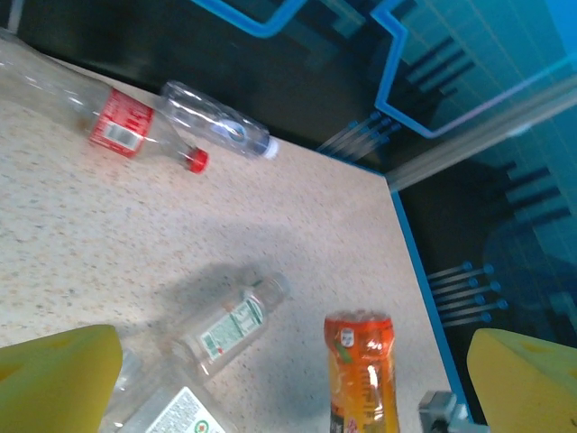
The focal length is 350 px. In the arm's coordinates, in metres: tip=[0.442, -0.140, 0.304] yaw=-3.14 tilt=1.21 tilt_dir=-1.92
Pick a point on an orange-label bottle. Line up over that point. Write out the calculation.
Orange-label bottle: at (359, 337)
Going straight down, the gripper lands at: (41, 412)
Offset right in the image ≈ 0.189 m
Offset up in the image ≈ 0.062 m
Image right, in the arm's axes = (cos(yaw), sin(yaw)) = (cos(-3.14), sin(-3.14)) = (-1.000, -0.002)
Image up, in the arm's axes = (-sin(yaw), cos(yaw)) = (0.002, -1.000)
Move = offset right × image right + offset up × image up = 0.189 × (-1.000, -0.002) + 0.062 × (0.002, -1.000) = (-0.189, -0.062) m
New position = tip + move = (0.442, -0.140) + (-0.189, -0.062) = (0.253, -0.202) m
Length of the move = √((-0.189)² + (-0.062)²) = 0.199 m
Lined up before the move (within 0.02 m)? 0.199 ≥ 0.02, so no
